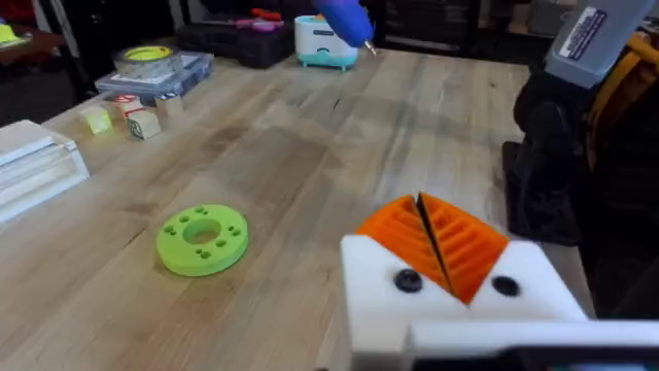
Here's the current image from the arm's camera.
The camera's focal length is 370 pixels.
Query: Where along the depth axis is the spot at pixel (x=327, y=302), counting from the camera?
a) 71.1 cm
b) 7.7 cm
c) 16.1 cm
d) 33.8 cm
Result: d
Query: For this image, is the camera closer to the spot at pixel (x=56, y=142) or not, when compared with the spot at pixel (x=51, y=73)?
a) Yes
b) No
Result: a
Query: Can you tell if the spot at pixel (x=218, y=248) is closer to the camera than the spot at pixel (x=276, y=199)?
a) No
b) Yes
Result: b
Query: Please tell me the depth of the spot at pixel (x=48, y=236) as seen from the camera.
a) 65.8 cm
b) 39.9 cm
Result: b
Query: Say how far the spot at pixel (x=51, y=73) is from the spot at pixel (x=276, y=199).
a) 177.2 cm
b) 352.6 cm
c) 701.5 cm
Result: b
